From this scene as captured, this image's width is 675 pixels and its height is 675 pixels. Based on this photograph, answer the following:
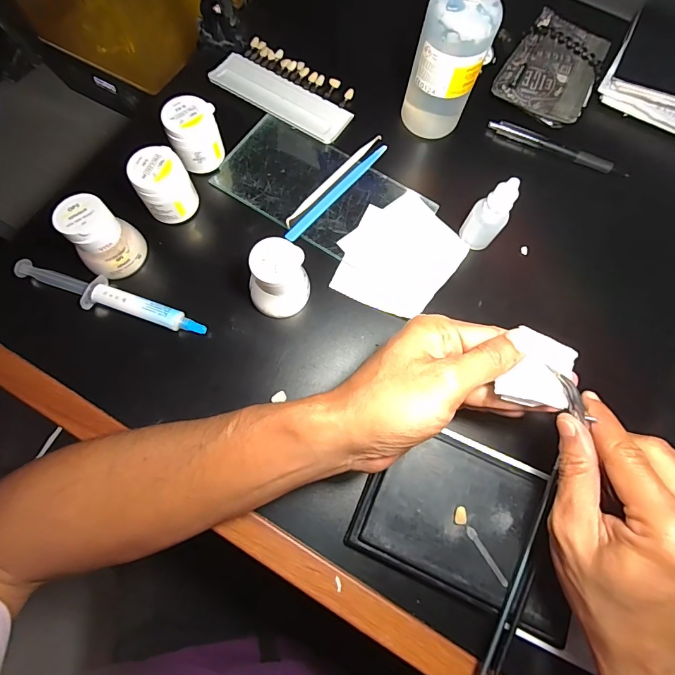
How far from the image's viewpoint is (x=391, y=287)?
0.359m

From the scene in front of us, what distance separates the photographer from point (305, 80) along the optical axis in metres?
0.409

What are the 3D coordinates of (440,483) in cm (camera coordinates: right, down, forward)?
(7.5, 10.4, 29.9)

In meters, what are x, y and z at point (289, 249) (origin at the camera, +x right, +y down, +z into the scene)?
(-0.035, -0.066, 0.296)

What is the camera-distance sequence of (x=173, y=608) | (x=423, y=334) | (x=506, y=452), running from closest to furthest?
(x=423, y=334)
(x=506, y=452)
(x=173, y=608)

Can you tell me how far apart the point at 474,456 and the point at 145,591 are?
18.53 inches

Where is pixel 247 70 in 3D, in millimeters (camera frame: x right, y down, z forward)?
(-95, -284, 406)

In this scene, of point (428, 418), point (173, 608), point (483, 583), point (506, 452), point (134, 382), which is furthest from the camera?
point (173, 608)

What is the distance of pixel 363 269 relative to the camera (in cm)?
36.1

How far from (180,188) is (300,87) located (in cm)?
18.3

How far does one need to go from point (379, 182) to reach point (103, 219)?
24.2 centimetres

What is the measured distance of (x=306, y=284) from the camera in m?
0.333

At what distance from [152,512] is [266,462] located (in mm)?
74

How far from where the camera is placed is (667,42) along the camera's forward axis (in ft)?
1.427

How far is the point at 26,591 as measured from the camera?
256 millimetres

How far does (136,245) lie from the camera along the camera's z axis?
0.337m

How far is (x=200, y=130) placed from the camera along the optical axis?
0.336 m

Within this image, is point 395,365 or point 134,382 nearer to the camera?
point 395,365

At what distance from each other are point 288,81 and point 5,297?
0.339 m

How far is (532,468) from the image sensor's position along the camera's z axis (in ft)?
1.026

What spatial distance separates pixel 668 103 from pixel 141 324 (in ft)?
1.859
